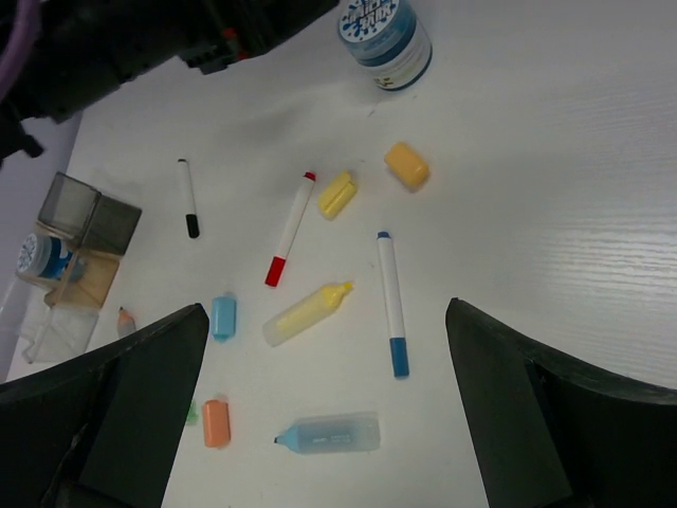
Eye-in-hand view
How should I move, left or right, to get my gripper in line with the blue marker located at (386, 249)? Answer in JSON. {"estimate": "right"}
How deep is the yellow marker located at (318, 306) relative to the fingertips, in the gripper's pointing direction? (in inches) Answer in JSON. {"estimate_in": 5.0}
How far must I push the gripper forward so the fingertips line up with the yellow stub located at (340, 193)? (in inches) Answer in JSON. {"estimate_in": 8.5}
